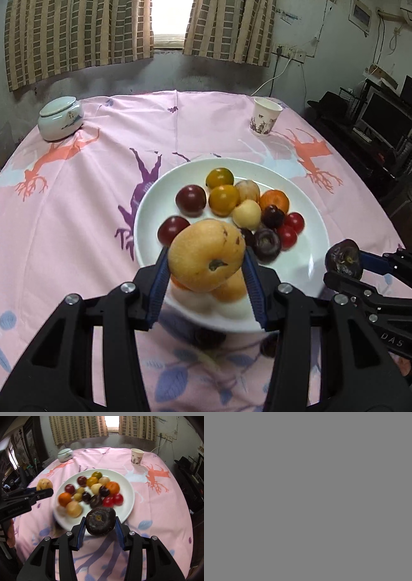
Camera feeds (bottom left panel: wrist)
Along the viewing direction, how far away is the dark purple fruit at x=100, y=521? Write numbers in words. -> Ten centimetres
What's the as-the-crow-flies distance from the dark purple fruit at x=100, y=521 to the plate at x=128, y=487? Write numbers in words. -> Seventeen centimetres
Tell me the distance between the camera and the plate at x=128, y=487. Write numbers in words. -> Twenty-three centimetres
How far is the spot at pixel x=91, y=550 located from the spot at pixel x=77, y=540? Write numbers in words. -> Twelve centimetres
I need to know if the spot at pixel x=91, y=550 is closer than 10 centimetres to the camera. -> No
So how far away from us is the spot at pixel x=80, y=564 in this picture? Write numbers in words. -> Thirteen centimetres
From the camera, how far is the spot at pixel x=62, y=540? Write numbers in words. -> Six centimetres
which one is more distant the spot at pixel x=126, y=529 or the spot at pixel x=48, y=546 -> The spot at pixel x=126, y=529
